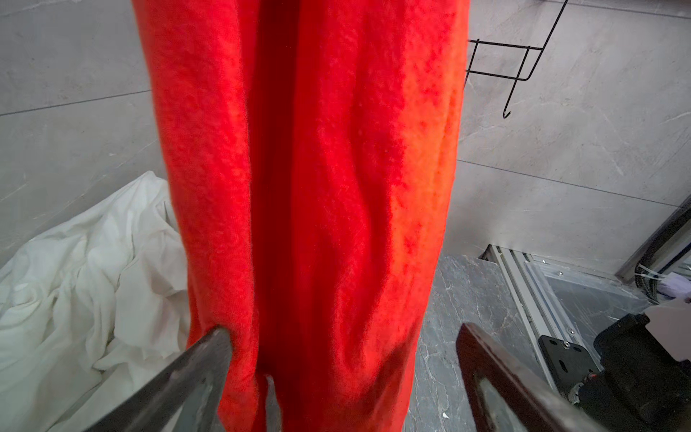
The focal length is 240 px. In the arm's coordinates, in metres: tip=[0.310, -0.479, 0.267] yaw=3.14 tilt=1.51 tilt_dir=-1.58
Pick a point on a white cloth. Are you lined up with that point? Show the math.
White cloth: at (94, 312)
Going straight down, the gripper lands at: (343, 346)
Offset right in the image ≈ -0.243 m
Offset up in the image ≈ 0.112 m
Image right, in the arm's axes = (cos(yaw), sin(yaw)) = (cos(3.14), sin(3.14)) = (-1.000, 0.002)
Image up, in the arm's axes = (-sin(yaw), cos(yaw)) = (-0.002, -1.000)
Move = offset right × image right + offset up × image up = -0.243 × (-1.000, 0.002) + 0.112 × (-0.002, -1.000) = (0.243, -0.112) m
Target = tip + move = (0.310, -0.479) + (0.243, -0.112) = (0.553, -0.591) m
Length of the move = √(0.243² + (-0.112)²) = 0.268 m
Lined up (within 0.02 m)? 0.268 ≥ 0.02, so no
